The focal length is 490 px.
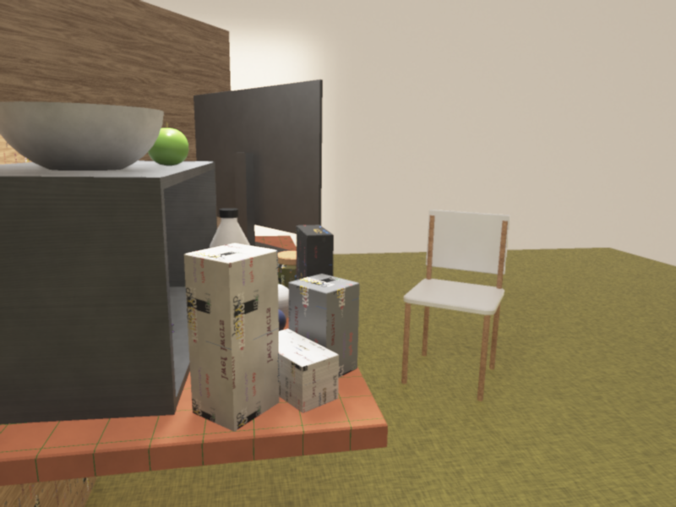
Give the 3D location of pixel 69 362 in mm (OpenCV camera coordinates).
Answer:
(-289, 118, 526)

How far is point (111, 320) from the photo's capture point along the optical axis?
0.522 metres

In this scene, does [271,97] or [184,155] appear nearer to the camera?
[184,155]

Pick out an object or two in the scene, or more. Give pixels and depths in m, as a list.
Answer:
- box (327, 315): 0.611 m
- monitor (264, 154): 1.269 m

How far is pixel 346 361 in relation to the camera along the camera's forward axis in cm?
65.4

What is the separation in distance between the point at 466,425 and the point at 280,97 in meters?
1.627

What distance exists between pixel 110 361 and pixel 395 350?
8.161 feet

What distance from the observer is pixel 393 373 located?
2.609 metres

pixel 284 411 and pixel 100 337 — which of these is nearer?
pixel 100 337

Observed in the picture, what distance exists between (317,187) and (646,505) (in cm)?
158.7

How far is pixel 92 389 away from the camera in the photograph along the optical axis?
53.5 centimetres

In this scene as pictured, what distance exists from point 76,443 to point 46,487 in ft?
3.495

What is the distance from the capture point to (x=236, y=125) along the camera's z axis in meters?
1.347

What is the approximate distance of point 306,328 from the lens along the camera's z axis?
638 mm

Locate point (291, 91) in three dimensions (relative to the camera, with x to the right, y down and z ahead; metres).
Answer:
(-0.109, -0.384, 1.157)

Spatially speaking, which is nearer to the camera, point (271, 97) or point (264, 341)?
point (264, 341)

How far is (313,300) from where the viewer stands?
24.42 inches

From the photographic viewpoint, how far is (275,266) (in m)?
0.543
